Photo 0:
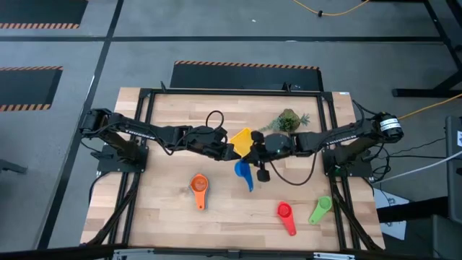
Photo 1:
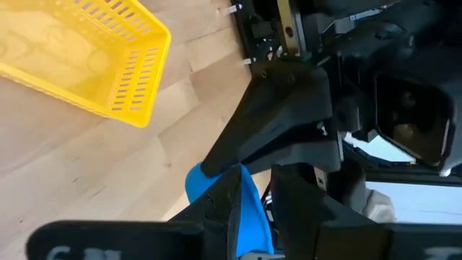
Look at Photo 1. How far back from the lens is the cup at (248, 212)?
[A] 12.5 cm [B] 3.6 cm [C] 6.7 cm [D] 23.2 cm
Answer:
[A]
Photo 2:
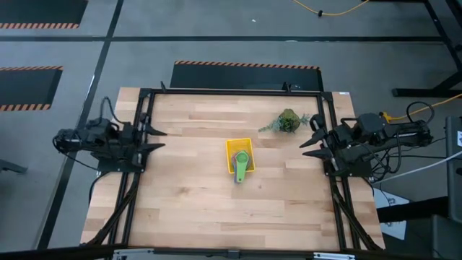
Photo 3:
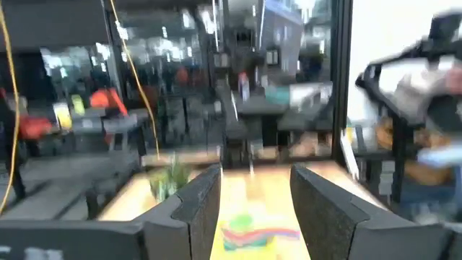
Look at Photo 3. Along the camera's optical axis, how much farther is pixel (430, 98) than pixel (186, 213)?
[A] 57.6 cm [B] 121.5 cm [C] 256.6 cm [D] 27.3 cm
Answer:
[B]
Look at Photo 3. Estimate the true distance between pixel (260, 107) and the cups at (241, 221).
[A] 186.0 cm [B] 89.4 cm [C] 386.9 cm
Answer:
[B]
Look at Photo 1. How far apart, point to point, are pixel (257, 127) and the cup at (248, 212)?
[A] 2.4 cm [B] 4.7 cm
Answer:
[B]
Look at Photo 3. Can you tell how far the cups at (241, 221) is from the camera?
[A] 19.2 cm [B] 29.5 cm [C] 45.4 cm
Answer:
[C]
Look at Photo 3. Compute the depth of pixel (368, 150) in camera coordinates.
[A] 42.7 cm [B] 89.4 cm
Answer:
[B]
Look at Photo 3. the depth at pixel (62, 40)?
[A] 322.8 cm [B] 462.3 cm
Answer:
[A]
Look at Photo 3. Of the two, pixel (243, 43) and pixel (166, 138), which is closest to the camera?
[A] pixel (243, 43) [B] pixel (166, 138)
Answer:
[A]
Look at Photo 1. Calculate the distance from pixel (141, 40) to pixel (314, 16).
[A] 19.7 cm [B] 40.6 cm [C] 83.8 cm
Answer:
[A]
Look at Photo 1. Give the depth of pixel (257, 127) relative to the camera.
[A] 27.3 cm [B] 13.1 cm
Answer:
[B]
